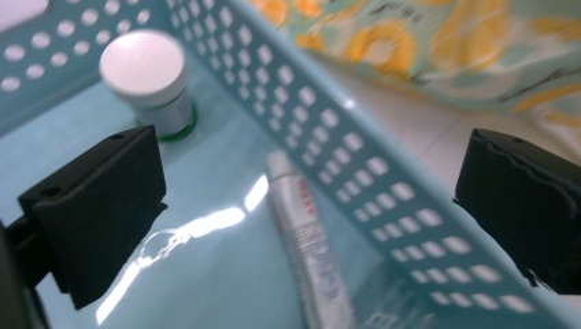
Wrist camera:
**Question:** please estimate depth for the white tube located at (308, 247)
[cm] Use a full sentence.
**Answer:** Relative to the camera, the white tube located at (308, 247) sits at a depth of 16.1 cm.

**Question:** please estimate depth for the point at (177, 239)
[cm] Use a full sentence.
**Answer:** Relative to the camera, the point at (177, 239) sits at a depth of 17.4 cm.

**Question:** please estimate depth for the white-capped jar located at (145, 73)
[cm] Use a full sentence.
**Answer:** Relative to the camera, the white-capped jar located at (145, 73) sits at a depth of 14.9 cm.

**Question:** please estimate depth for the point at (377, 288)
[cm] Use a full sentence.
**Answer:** Relative to the camera, the point at (377, 288) sits at a depth of 17.5 cm.

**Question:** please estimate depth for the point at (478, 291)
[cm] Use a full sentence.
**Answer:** Relative to the camera, the point at (478, 291) sits at a depth of 12.8 cm.

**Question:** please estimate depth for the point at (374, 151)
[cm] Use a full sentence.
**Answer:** Relative to the camera, the point at (374, 151) sits at a depth of 12.6 cm.

